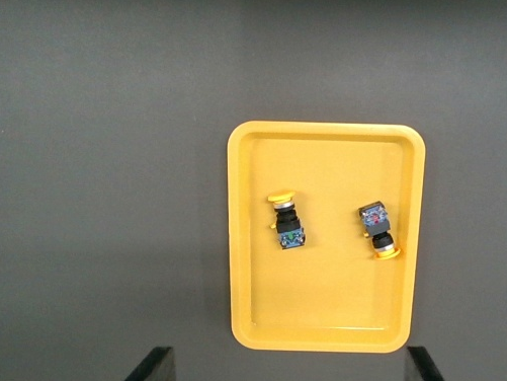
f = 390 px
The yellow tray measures 10.3 inches across.
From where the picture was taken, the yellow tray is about 23.5 inches away.
